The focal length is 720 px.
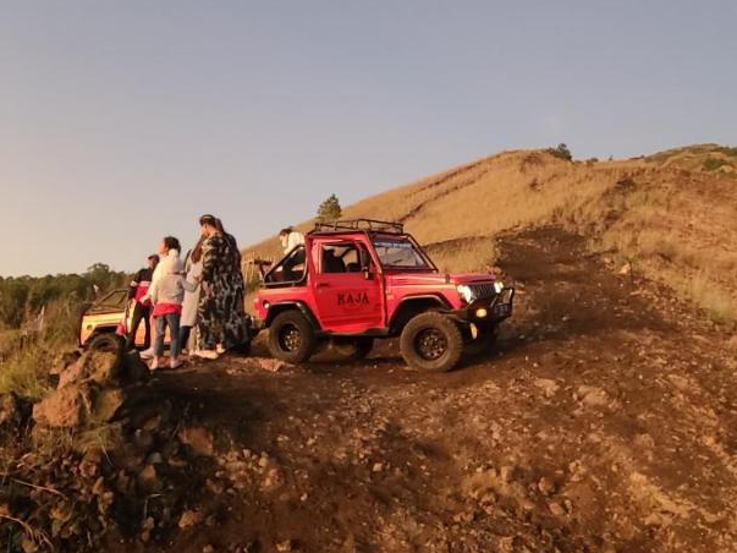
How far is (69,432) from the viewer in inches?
242

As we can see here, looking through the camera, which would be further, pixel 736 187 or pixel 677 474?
pixel 736 187

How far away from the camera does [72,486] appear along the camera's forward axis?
5.72 meters

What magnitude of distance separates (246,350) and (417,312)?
2825mm

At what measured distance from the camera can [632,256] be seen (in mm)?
16428

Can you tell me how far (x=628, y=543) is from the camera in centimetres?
598

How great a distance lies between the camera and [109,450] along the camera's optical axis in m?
6.04

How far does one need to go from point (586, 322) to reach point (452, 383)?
3813mm

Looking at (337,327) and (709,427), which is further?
(337,327)

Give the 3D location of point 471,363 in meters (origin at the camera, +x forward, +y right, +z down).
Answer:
(10.01, 1.46, 1.21)

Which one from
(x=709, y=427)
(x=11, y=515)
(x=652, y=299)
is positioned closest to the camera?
(x=11, y=515)

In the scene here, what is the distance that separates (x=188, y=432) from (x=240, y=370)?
2644 mm

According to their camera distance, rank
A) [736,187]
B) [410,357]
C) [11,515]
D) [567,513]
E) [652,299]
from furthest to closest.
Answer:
1. [736,187]
2. [652,299]
3. [410,357]
4. [567,513]
5. [11,515]

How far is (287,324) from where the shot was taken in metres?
10.9

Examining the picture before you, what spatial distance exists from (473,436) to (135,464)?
3357 millimetres

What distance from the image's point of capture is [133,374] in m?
6.97

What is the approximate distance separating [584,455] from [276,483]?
3066 mm

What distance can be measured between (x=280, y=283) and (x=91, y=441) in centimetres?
519

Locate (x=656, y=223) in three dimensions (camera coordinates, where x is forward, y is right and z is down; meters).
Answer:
(20.73, 8.61, -1.58)

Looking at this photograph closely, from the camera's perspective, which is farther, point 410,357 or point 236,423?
point 410,357

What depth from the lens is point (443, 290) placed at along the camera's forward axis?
383 inches

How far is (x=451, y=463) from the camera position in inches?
280

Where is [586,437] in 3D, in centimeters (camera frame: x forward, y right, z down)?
(750, 230, 168)
